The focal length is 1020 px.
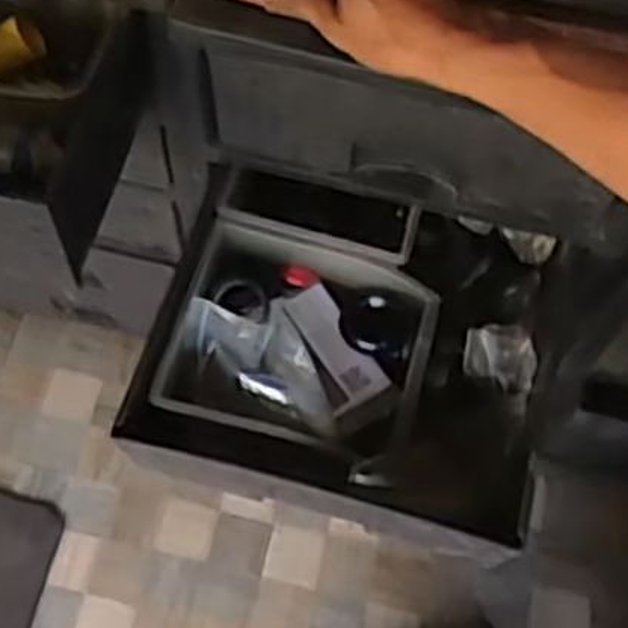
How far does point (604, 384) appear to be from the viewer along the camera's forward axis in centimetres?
107.0

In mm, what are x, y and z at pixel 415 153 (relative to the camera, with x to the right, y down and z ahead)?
(78, -125, 774)

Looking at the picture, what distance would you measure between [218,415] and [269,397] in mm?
44

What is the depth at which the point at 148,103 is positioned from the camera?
2.725ft

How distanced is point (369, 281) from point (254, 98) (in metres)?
0.195

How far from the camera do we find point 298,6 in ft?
2.090

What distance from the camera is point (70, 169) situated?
76.1 cm

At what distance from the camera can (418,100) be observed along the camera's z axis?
691mm

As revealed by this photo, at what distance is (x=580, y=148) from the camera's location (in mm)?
533

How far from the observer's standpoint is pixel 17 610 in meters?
1.266

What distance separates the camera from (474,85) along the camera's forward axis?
1.889ft

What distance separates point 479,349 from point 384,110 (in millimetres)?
235

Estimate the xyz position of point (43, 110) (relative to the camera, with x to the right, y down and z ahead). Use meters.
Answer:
(-0.197, -0.149, 0.733)

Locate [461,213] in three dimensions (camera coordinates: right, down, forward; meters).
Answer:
(0.121, -0.084, 0.831)

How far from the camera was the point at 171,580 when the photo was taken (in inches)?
50.26
